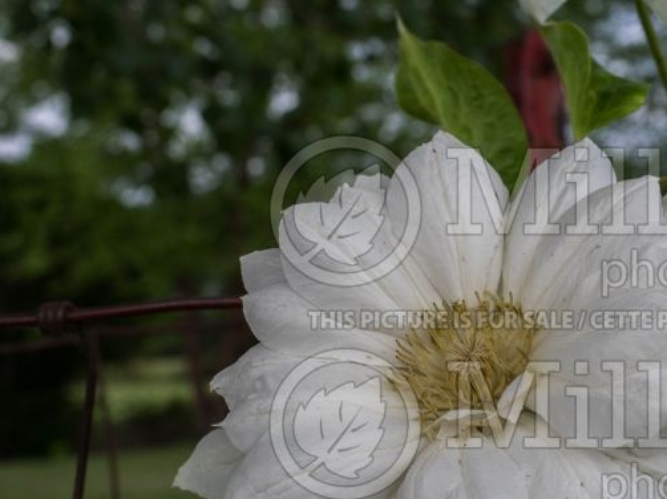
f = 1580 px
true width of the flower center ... 3.3 centimetres
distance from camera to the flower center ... 37.4 centimetres
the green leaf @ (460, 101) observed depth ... 43.3 centimetres
